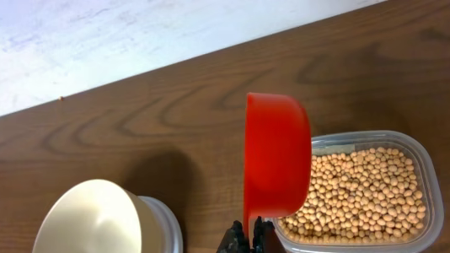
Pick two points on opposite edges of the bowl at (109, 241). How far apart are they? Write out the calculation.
Actual size ≈ 16.5 cm
Edges: (35, 241), (168, 241)
Apparent size = 168 - 35 = 133 px
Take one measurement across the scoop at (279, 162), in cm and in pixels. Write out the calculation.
Actual size ≈ 2.5 cm
Edges: (244, 162), (310, 163)
Apparent size = sqrt((310 - 244)^2 + (163 - 162)^2) = 66 px
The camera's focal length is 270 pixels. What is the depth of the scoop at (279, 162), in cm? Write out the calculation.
Depth = focal length * actual size / apparent size = 270 * 2.5 / 66 = 10.2 cm
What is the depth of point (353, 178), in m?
0.28
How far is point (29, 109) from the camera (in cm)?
61.1
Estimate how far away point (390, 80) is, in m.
0.35
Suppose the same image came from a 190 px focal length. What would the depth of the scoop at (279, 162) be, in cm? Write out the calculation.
Depth = focal length * actual size / apparent size = 190 * 2.5 / 66 = 7.2 cm
